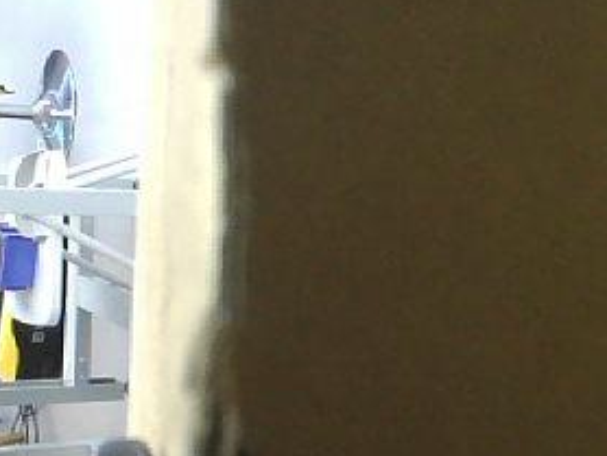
measured depth of the point at [12, 424]:
4.18 metres
the point at [103, 409] depth value:
3.11 metres
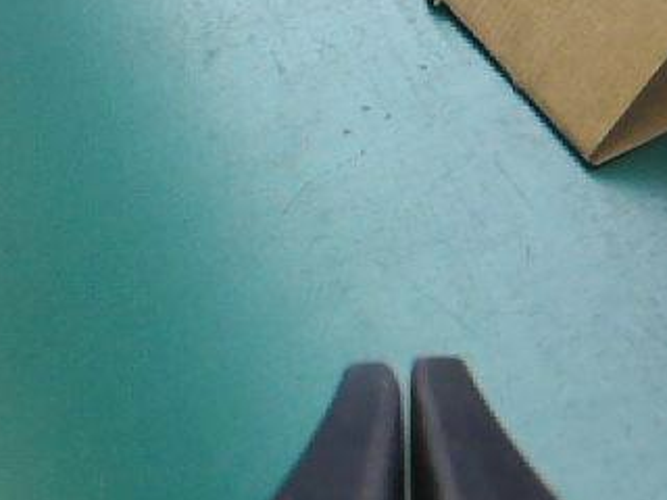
measured depth of the point at [505, 5]:
0.39 metres
the point at [315, 380] depth value:
0.32 metres
